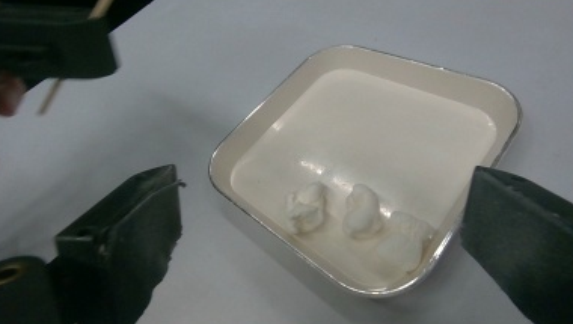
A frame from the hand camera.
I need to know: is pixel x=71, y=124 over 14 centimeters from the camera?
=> yes
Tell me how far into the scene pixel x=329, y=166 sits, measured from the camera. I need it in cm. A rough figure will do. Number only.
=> 21
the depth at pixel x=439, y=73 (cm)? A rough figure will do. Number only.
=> 21
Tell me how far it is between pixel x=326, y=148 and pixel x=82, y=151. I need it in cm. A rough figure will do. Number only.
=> 23
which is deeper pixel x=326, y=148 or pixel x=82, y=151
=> pixel x=82, y=151
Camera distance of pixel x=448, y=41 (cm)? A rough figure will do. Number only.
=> 25
